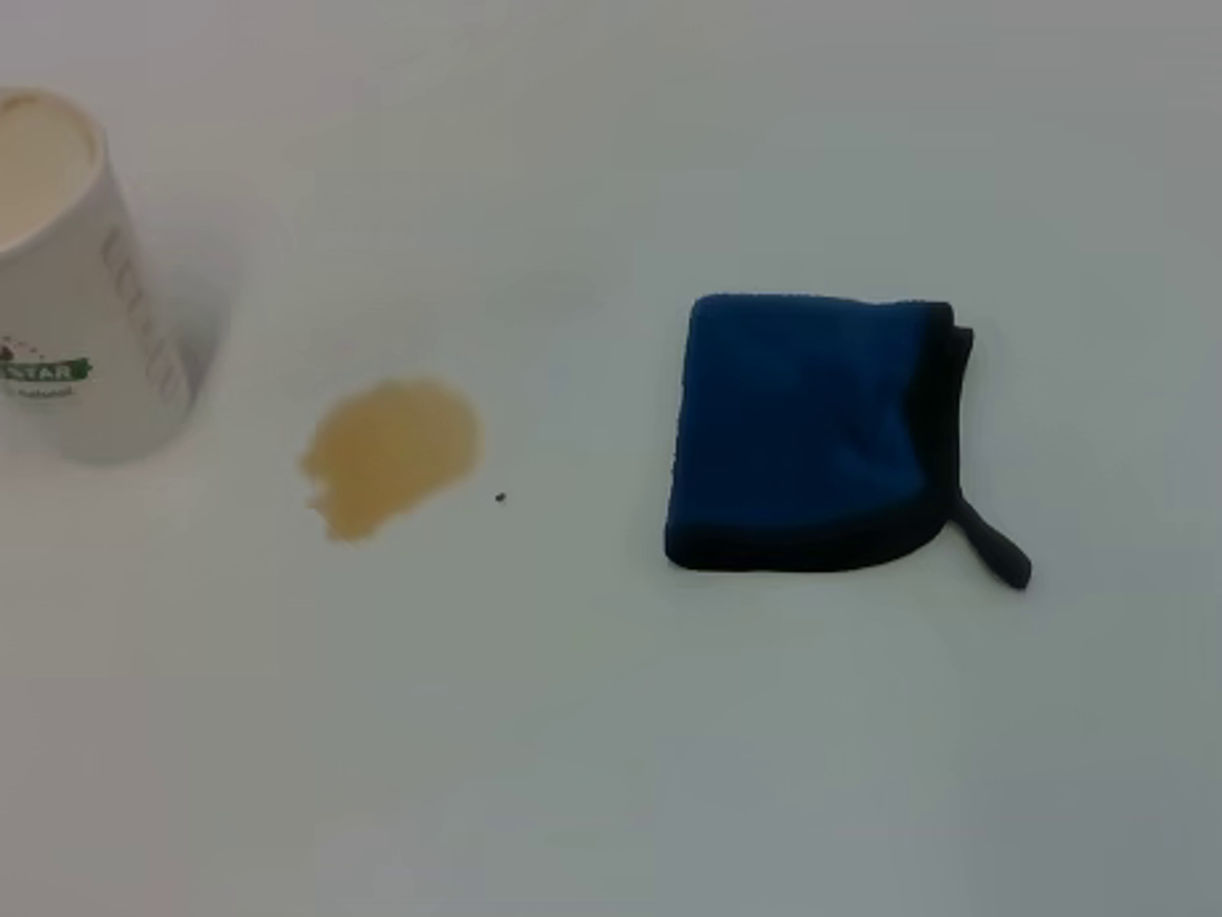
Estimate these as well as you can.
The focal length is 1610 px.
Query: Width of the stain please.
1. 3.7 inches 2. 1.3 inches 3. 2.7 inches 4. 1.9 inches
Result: 3
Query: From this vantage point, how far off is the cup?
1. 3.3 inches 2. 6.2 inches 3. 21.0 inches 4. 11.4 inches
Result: 3
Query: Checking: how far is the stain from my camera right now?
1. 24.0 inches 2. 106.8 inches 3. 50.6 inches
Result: 1
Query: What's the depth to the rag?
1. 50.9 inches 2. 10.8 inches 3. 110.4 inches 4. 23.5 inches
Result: 4
